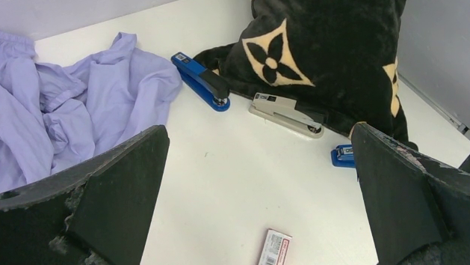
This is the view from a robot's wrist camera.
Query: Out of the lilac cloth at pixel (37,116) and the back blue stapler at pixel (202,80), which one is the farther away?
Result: The back blue stapler, by depth.
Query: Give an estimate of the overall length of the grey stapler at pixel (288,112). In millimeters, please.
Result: Approximately 141 mm.
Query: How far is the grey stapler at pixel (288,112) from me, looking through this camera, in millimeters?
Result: The grey stapler at pixel (288,112) sits about 611 mm away.
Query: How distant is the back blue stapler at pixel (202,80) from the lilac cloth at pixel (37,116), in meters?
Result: Close to 0.260 m.
